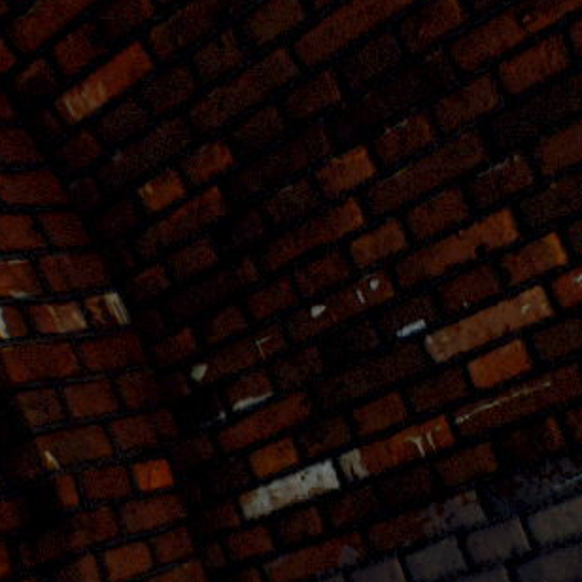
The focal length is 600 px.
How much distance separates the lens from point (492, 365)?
4.27ft

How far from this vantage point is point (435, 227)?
4.55ft

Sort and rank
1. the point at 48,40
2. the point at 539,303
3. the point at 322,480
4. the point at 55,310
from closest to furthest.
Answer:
the point at 539,303
the point at 322,480
the point at 55,310
the point at 48,40

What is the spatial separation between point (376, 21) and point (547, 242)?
0.62 meters

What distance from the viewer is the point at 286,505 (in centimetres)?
151

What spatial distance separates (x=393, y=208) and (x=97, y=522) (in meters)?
0.98

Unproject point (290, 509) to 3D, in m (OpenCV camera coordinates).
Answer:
(0.00, 0.56, 1.51)

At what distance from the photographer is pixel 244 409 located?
160cm

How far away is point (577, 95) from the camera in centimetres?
126

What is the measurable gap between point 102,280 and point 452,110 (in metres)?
1.01

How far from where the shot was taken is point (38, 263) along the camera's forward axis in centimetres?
161

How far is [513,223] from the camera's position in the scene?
4.28 feet

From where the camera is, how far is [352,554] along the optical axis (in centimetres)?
141

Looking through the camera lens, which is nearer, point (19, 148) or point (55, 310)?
point (55, 310)

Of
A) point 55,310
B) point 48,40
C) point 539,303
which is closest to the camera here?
point 539,303

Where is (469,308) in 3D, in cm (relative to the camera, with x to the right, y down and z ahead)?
(41, 4, 134)

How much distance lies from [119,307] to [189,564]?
2.33ft

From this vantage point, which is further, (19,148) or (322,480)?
(19,148)

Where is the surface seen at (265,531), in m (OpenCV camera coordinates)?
(-0.06, 0.63, 1.54)

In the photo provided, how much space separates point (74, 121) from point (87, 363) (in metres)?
0.63

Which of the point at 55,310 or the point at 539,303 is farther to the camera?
the point at 55,310

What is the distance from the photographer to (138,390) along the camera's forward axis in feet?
5.44

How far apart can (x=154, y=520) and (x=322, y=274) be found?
74cm
